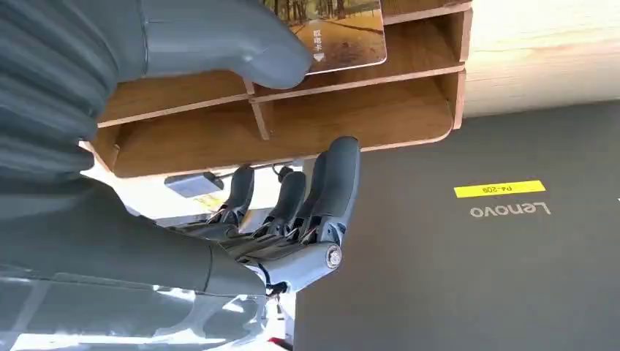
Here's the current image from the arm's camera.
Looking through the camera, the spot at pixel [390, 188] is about 12in away.
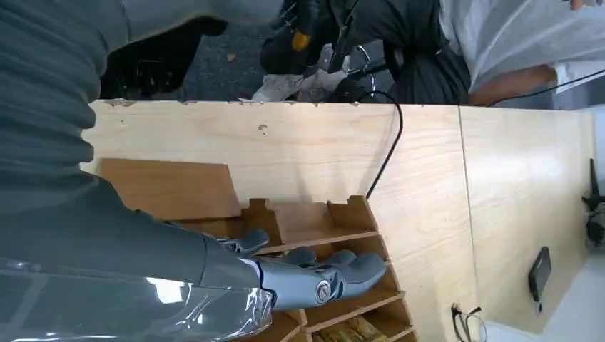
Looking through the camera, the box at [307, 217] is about 11in away.
